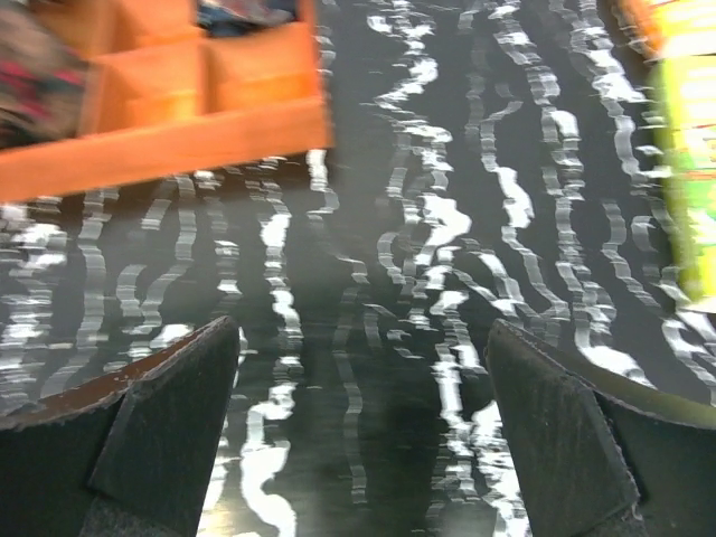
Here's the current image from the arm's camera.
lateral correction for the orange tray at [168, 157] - Left.
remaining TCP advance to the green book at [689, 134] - 191 mm.
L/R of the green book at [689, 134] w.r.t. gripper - Right.
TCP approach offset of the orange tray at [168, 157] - 205 mm.
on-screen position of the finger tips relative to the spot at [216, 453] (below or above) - Above.
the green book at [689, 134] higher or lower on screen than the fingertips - Higher.
